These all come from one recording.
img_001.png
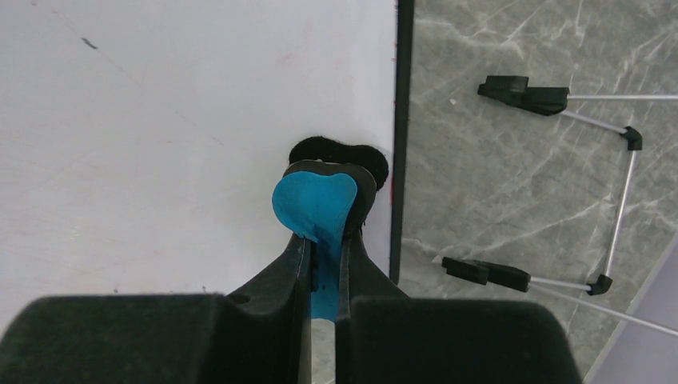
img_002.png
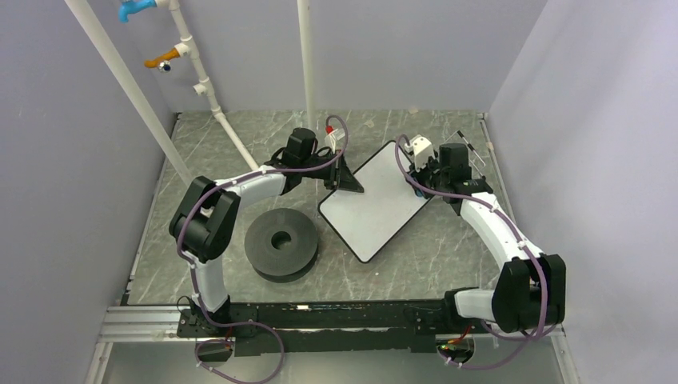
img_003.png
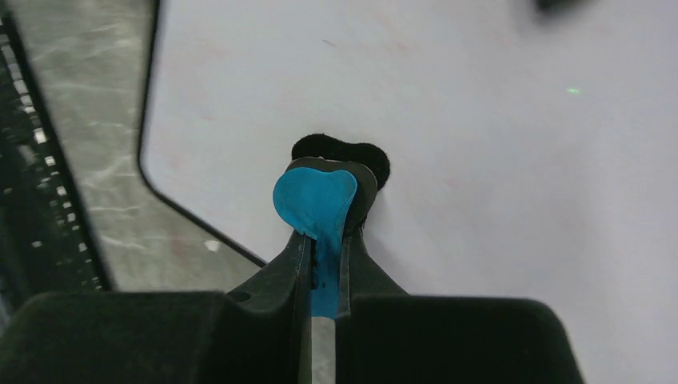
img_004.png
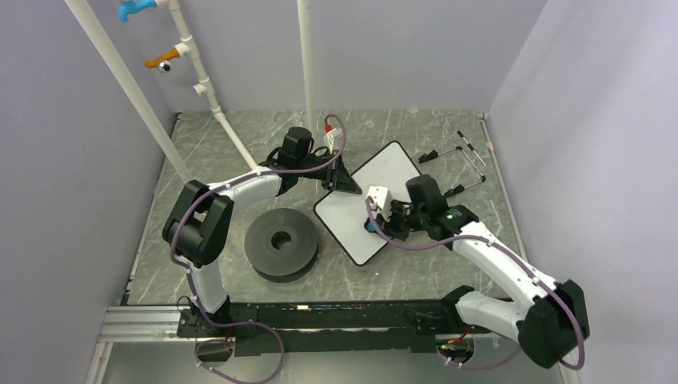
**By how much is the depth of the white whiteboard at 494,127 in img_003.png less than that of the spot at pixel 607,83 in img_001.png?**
2.0 in.

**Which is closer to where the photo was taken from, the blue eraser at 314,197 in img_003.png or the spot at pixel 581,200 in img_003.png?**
The blue eraser at 314,197 in img_003.png.

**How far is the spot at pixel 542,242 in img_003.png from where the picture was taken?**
11.0 in.

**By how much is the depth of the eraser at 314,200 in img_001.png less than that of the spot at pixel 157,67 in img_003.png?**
5.0 in.

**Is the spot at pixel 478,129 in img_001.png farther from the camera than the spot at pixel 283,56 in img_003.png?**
Yes.

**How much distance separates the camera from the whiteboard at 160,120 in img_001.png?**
9.9 in.

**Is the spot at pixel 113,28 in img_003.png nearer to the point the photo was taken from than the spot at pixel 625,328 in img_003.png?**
Yes.

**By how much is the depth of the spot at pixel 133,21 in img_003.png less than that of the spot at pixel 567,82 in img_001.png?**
2.7 in.

